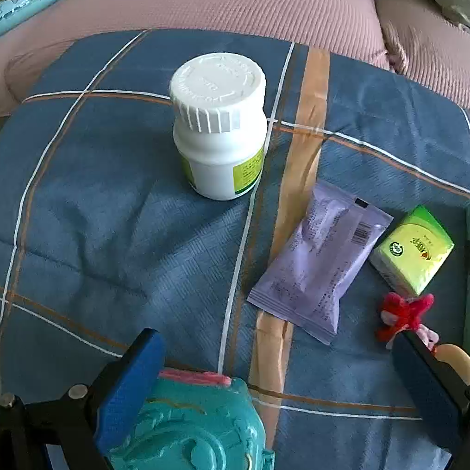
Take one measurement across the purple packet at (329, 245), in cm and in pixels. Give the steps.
Real size ~ 10.1 cm
Edges: (288, 321), (356, 198)
Size in the image = sqrt((356 - 288)**2 + (321 - 198)**2) = 141 px
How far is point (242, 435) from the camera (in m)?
0.095
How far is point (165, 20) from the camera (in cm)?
28.1
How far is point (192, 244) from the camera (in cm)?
19.2
